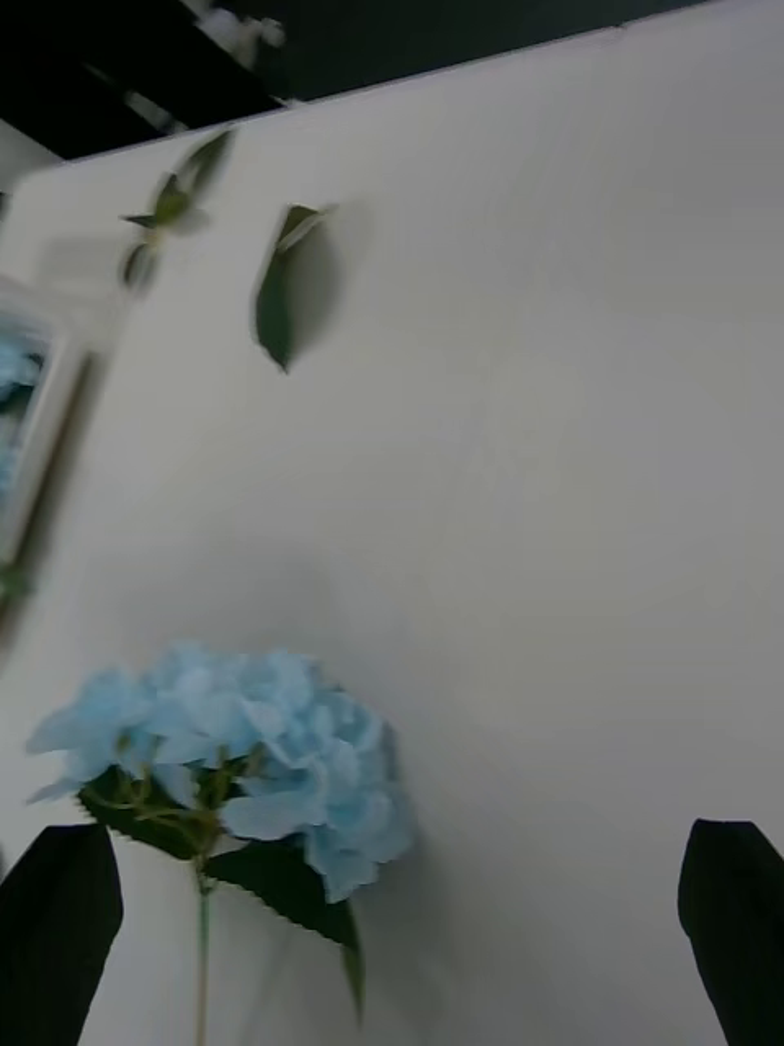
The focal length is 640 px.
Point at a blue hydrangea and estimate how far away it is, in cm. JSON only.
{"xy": [294, 749], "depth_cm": 28.1}
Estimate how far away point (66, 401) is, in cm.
57.5
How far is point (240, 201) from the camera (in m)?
0.49
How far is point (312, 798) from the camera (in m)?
0.28
